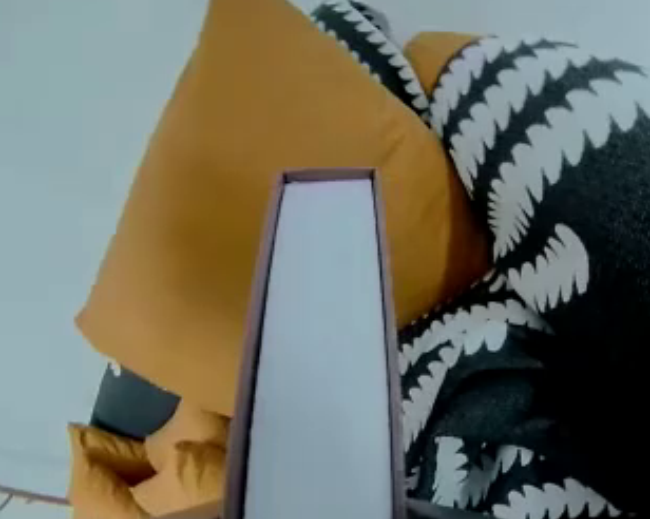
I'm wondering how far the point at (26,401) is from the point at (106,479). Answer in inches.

20.2 in

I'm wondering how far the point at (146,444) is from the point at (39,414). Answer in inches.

21.9 in

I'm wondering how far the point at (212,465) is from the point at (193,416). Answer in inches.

7.6 in

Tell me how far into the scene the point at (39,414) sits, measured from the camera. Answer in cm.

82.0 cm

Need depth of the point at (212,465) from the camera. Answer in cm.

42.7 cm

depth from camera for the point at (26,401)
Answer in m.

0.776 m

